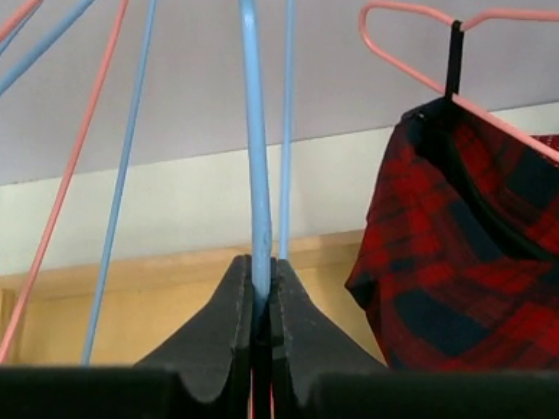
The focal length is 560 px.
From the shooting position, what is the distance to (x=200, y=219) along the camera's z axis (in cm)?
68.5

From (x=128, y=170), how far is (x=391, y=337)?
0.42 m

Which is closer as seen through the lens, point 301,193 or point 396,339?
point 396,339

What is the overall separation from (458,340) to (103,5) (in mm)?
412

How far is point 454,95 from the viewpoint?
12.41 inches

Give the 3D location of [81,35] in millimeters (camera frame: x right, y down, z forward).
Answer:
(-188, -166, 526)

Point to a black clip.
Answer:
(453, 59)

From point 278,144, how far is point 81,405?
698 mm

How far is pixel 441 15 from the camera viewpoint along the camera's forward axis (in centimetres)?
54.6

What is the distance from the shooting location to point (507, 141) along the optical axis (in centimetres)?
31.9

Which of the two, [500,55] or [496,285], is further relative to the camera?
[500,55]

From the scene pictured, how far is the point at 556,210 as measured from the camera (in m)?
0.34

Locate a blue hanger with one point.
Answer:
(248, 89)

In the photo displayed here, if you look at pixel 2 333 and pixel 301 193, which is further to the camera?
pixel 301 193

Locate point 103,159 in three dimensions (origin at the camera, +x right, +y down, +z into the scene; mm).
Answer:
(-224, -64, 708)

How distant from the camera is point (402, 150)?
0.35 metres

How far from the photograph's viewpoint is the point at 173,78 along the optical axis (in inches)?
23.54

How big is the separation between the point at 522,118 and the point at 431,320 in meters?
0.43

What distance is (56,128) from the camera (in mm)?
644
